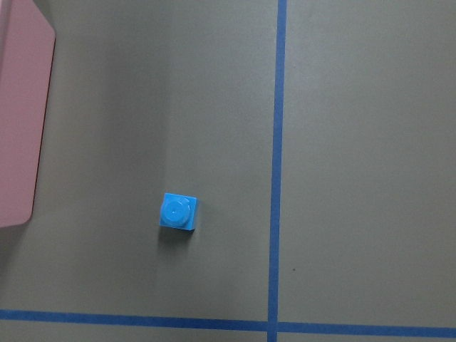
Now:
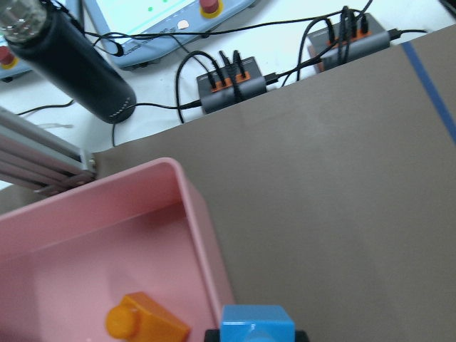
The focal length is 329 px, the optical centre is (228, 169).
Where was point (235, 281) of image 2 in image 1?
[54, 109]
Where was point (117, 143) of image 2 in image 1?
out of view
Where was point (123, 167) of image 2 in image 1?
out of view
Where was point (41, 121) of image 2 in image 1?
out of view
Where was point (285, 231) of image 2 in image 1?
[112, 84]
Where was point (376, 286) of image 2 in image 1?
[162, 149]
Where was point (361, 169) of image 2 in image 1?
[195, 57]
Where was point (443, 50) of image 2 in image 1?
out of view
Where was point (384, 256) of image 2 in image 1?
[179, 129]
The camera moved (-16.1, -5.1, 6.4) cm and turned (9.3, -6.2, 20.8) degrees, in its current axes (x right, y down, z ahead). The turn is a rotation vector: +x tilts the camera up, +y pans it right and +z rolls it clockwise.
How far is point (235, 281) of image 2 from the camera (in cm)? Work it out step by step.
Same point in image 1: (54, 109)
Lens distortion: small
Corrected for the turn = (54, 109) rotated by (-9.3, 6.2, -20.8) degrees = (97, 219)
Shift in x = 97 - 235 = -138 px
Pixels from centre = 97 - 228 = -131 px
Depth = (focal length * move right - pixels from centre * move ahead) / shift = (329 * (-16.1) - (-131) * 6.4) / (-138) = (-5296.9 - (-838.4)) / (-138) = -4458.5 / (-138) = 32.3 cm
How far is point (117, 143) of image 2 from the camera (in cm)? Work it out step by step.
Same point in image 1: out of view, so can't triangulate
Estimated depth: about 51.4 cm
